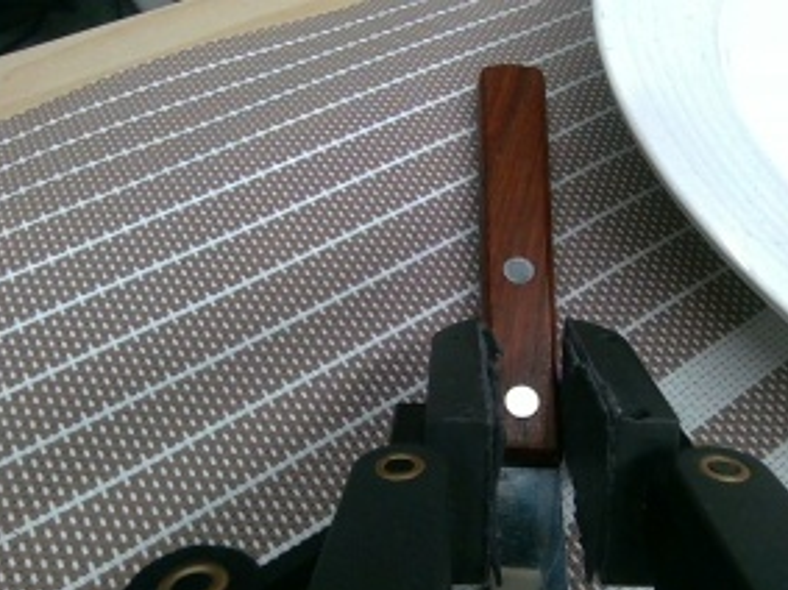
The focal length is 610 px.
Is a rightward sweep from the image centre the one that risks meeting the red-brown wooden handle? yes
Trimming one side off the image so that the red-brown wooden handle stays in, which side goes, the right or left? left
